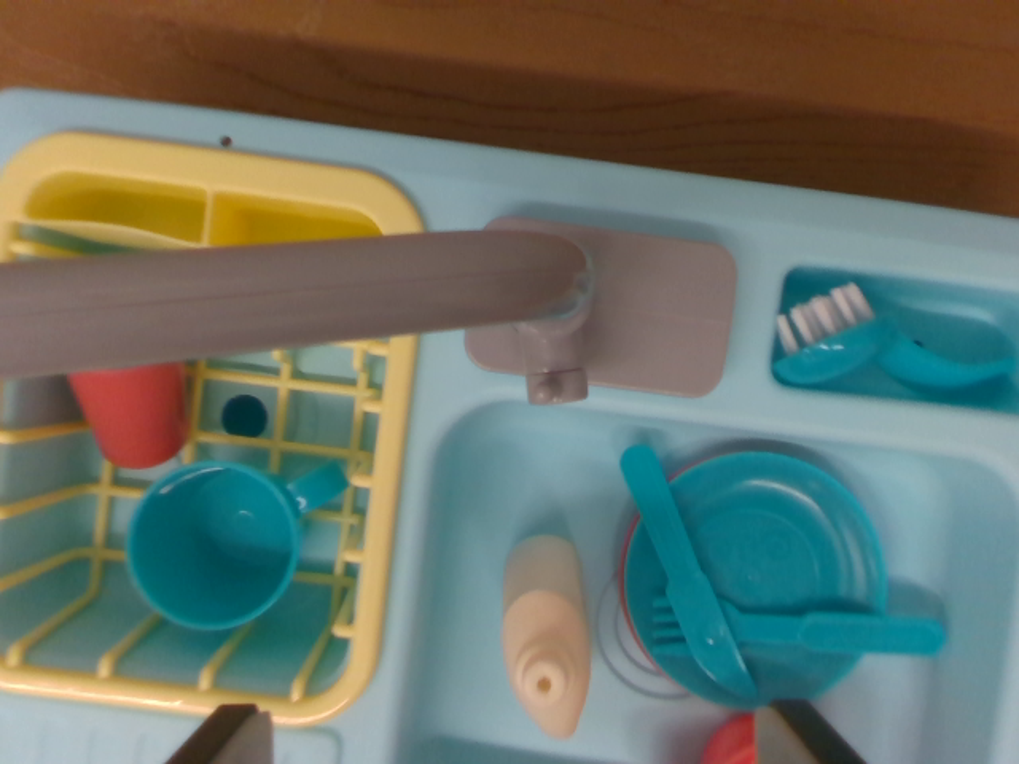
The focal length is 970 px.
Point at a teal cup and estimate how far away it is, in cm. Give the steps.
Position in the image: (214, 537)
Endpoints: (236, 463), (236, 624)
Apparent size = 624 - 463 = 161 px
True size: about 5.9 cm
Depth = focal length * true size / apparent size = 970 * 5.9 / 161 = 35.5 cm
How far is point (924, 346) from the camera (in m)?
0.357
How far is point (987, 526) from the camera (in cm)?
35.4
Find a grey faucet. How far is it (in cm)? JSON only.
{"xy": [107, 311], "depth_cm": 14.4}
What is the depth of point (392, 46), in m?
0.425
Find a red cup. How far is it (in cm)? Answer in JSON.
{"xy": [136, 406], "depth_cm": 34.2}
